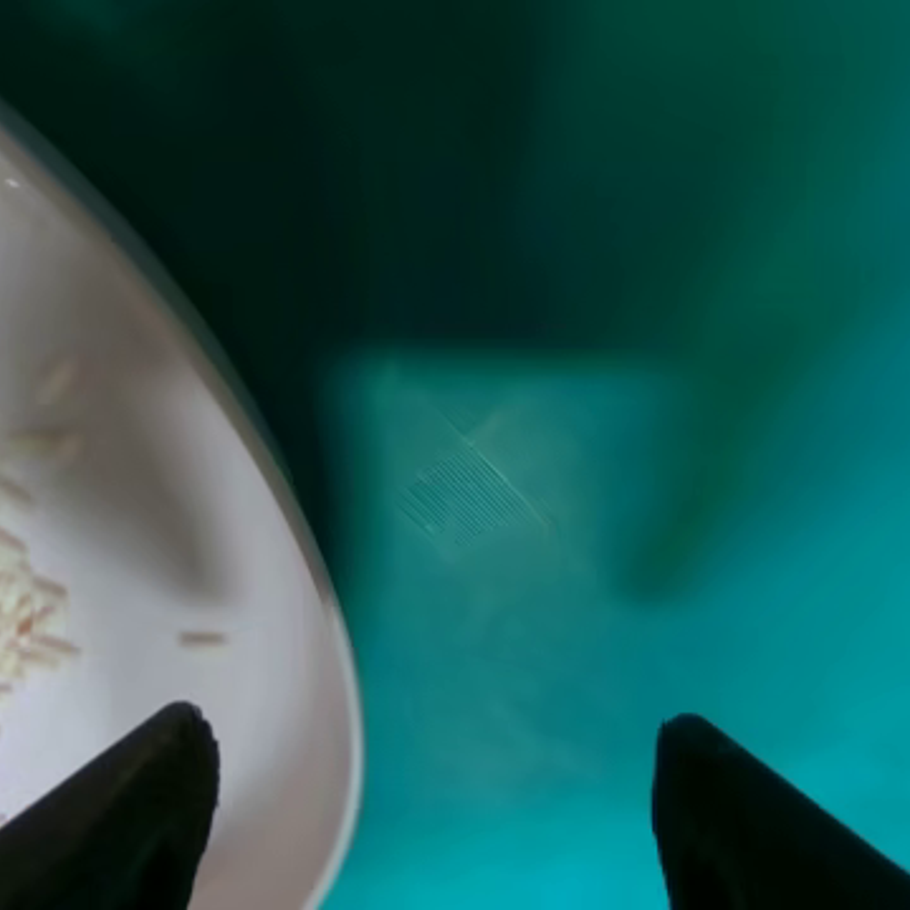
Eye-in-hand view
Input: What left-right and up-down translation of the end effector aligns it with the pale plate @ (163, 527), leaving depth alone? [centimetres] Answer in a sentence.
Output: The lateral and vertical move bringing the gripper in line with the pale plate is 3.2 cm to the left and 2.2 cm up.
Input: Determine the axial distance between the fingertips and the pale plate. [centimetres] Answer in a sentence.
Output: The approach-axis offset between the TCP and the pale plate is 1.3 cm.
